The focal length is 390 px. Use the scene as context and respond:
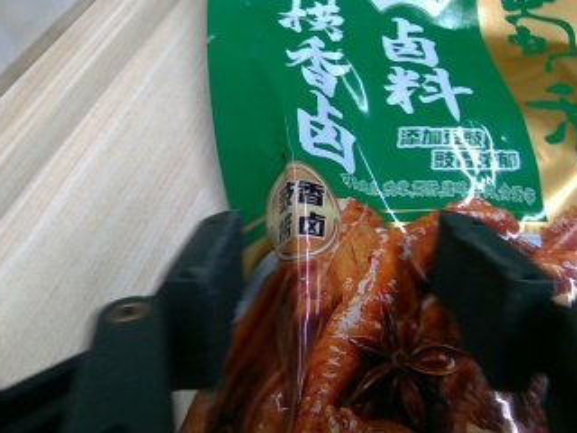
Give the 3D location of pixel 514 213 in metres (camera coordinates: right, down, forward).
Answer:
(0.057, -0.001, 0.096)

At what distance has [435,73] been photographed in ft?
0.440

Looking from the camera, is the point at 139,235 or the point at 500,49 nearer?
the point at 139,235

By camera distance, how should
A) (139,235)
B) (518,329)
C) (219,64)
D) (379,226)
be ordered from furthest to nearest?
(219,64), (139,235), (379,226), (518,329)

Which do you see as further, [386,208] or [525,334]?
[386,208]

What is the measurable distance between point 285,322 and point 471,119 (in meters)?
0.092

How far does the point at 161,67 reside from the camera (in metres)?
0.146

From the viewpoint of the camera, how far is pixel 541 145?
0.121m

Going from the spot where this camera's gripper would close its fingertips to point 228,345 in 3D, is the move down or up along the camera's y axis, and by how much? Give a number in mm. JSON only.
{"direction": "down", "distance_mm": 18}

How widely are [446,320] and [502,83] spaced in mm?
96

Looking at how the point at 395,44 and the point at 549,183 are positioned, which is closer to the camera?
the point at 549,183

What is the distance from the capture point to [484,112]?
4.98 inches

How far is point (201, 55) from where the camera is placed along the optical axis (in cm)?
14.9

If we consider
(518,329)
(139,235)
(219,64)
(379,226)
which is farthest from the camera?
(219,64)

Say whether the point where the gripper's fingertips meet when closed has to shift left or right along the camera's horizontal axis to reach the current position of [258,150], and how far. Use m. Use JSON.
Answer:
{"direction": "left", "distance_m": 0.022}

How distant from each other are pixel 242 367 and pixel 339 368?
0.020 metres

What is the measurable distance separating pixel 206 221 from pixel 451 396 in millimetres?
63

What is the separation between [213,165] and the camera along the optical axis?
0.417ft

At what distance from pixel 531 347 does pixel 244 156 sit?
0.088m

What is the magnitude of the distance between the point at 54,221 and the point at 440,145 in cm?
11.8

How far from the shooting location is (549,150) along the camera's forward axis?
12.0 centimetres

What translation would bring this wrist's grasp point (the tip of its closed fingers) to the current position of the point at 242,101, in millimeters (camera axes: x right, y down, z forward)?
(-29, -45, 16)

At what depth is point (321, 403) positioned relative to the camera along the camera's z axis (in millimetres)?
71

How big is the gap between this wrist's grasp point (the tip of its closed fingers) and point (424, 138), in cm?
4.4

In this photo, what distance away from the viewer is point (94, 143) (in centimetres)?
13.0

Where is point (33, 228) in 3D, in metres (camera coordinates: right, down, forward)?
(-0.074, 0.003, 0.116)

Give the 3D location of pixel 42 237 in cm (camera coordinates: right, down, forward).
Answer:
(-7.1, 0.6, 11.5)
